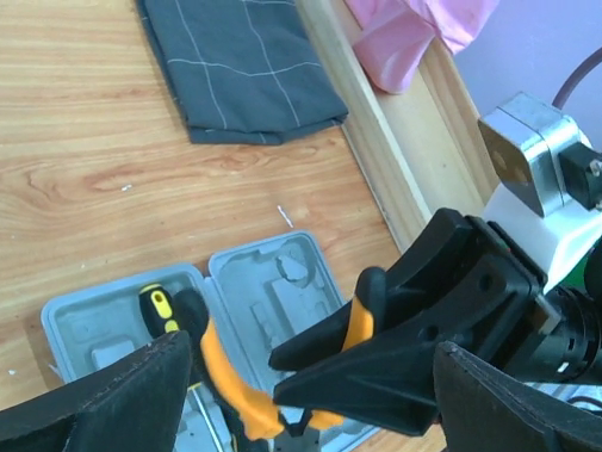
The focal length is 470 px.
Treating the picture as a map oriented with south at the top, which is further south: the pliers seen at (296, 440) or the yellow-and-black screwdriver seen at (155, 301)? the yellow-and-black screwdriver
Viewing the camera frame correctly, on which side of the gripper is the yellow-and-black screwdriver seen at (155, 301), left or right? left
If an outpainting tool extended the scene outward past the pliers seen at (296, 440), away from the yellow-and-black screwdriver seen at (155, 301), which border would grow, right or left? right
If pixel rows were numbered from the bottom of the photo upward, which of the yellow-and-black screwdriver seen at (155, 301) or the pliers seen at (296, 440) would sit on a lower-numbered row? the pliers
